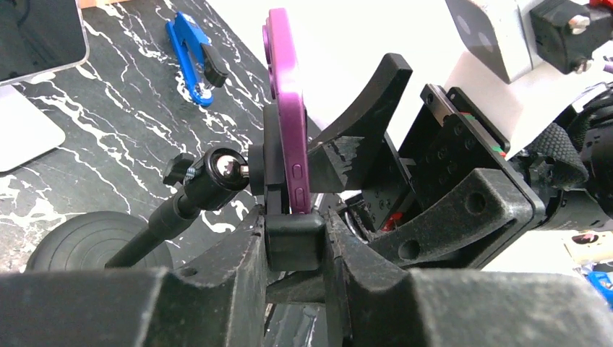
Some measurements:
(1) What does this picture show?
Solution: Black robot grippers working around a phone in a black holder above a dark, marble-patterned surface.
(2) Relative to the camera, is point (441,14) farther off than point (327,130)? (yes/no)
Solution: Yes.
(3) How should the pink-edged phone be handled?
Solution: Grip gently by the edges, avoid pressing the screen.
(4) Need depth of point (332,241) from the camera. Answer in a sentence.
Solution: Point (332,241) sits 9.8 cm from the camera.
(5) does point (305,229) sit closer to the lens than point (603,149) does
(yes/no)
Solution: Yes.
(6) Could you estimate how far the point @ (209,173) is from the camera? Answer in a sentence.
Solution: From the lens, the point @ (209,173) is about 17.6 cm away.
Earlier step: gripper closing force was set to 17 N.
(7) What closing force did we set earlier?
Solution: The closing force was set to 17 N.
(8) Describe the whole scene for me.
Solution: A black gripper is at a pink-edged phone held in a black clamp on an arm with a round base. The surface is dark with white marble-like veins, and a blue clamp-like tool and a dark-screened device lie on it. On the right, another black gripper on a white robot arm reaches in.
